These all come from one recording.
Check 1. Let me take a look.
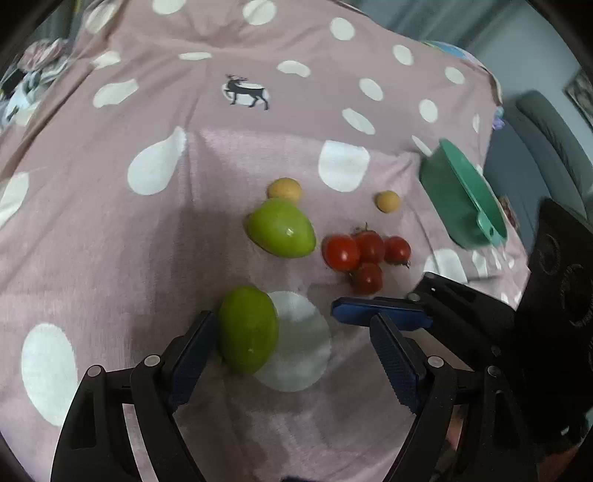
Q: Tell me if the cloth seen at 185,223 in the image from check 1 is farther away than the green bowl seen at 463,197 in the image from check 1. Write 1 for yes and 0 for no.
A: 0
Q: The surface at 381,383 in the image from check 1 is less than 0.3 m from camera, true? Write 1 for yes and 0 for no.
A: 1
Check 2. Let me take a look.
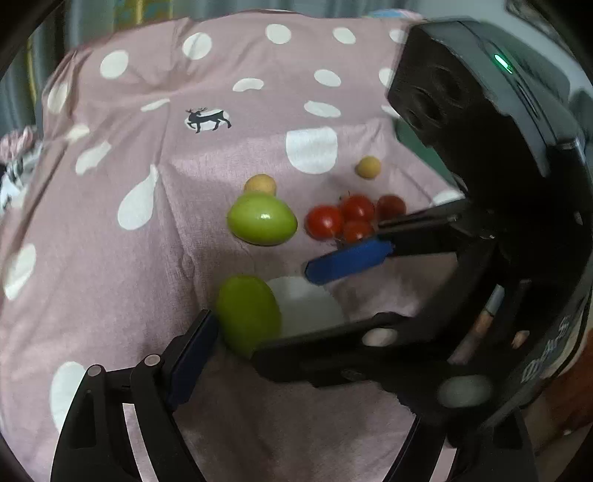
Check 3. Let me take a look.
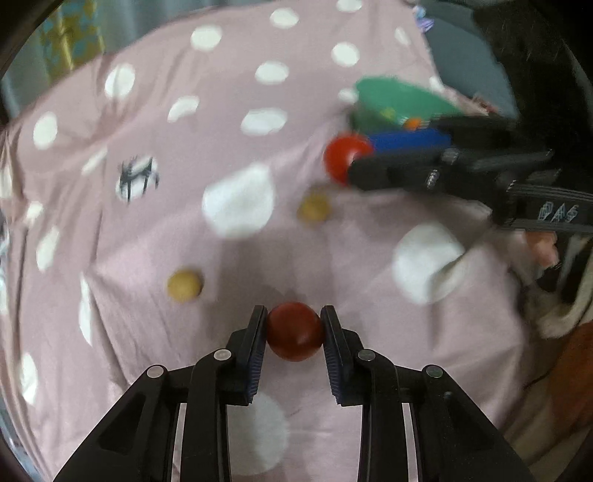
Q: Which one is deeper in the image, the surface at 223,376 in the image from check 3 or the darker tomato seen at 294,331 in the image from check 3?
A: darker tomato seen at 294,331 in the image from check 3
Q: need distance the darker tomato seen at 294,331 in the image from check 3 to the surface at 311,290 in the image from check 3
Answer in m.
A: 0.076
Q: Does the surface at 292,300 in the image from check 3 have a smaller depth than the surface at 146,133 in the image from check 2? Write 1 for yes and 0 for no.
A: 1
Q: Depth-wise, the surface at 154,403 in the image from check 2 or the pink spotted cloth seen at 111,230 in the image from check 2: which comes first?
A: surface at 154,403 in the image from check 2
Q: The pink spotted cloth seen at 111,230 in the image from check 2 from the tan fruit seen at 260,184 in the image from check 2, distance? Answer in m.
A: 0.143
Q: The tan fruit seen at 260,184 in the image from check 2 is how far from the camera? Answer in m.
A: 0.182
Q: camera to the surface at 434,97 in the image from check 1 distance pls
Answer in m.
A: 0.446
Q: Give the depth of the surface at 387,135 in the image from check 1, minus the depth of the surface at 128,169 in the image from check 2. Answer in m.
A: 0.160
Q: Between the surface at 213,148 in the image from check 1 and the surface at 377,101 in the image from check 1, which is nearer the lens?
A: surface at 213,148 in the image from check 1
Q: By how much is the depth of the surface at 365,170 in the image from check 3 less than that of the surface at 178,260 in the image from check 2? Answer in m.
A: 0.033
